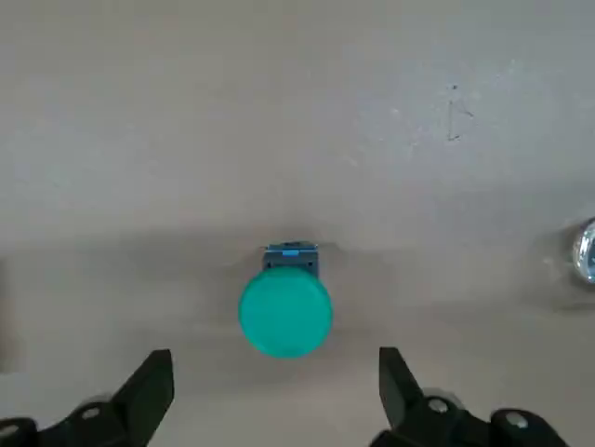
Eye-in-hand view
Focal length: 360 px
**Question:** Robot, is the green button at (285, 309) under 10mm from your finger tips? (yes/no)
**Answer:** no

